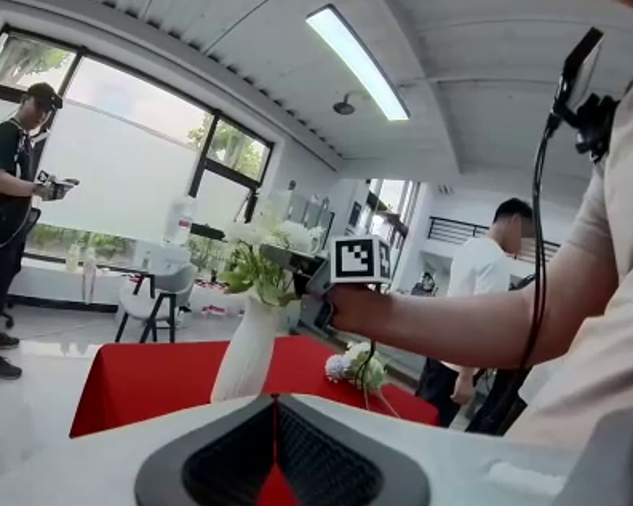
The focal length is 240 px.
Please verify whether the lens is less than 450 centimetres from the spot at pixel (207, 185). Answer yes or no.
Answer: yes
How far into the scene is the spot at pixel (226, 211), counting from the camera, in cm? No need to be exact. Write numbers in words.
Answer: three hundred eighteen centimetres
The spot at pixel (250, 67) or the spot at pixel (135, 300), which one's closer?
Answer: the spot at pixel (135, 300)
